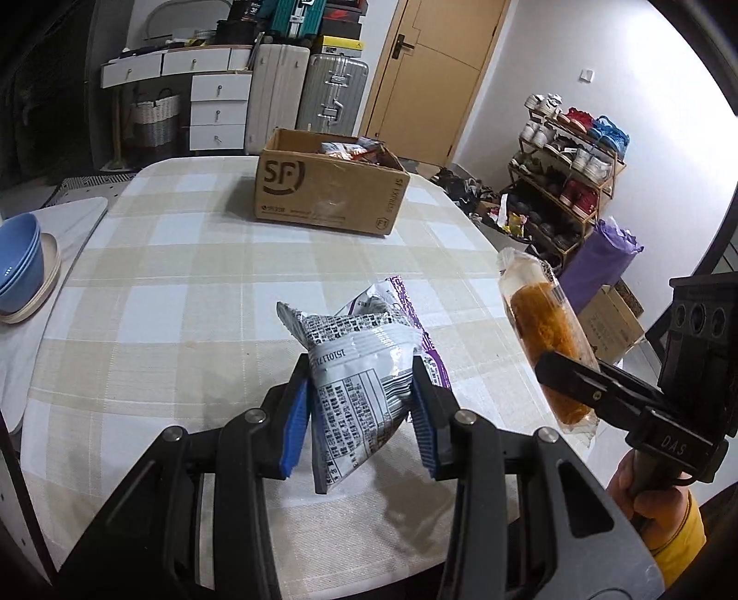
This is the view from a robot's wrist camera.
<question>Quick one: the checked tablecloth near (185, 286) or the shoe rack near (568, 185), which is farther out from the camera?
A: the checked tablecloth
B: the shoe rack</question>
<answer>B</answer>
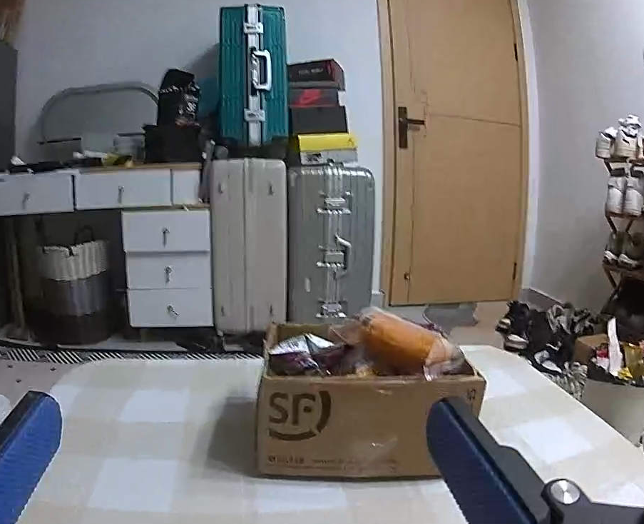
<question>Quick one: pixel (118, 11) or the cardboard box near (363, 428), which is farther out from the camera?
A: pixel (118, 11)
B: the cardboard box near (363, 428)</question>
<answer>A</answer>
